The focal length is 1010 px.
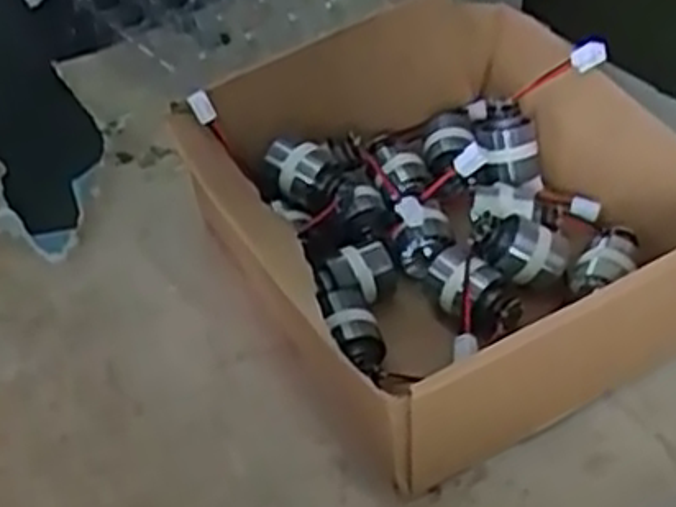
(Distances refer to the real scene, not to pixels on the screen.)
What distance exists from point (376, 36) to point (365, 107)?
44mm

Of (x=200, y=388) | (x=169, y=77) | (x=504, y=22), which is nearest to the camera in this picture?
(x=200, y=388)

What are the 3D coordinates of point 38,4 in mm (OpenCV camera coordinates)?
(-188, -156, 637)

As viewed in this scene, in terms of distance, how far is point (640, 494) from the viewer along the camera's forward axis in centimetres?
40.4

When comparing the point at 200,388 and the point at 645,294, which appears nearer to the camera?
the point at 645,294

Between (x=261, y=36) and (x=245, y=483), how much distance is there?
12.56 inches

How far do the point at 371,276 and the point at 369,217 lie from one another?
0.035 m

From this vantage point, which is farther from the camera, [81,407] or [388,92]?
[388,92]

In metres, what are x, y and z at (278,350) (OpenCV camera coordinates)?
(-0.028, 0.045, 0.469)

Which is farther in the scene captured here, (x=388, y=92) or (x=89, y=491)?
(x=388, y=92)

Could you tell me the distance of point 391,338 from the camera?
463mm

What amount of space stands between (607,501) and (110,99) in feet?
1.274

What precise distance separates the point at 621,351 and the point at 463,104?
210mm

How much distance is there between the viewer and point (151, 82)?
2.051 ft

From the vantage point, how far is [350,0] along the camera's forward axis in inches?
26.02

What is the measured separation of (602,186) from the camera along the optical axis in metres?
0.503

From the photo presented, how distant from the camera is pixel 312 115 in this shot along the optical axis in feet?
1.817

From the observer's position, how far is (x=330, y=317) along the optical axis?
0.442m

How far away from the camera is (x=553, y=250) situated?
472 millimetres

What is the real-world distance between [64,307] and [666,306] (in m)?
0.280

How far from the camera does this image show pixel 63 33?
65.8 centimetres

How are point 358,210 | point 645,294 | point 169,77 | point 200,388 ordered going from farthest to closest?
1. point 169,77
2. point 358,210
3. point 200,388
4. point 645,294

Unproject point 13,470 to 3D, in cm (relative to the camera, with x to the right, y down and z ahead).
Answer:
(-13.9, 9.3, 43.0)
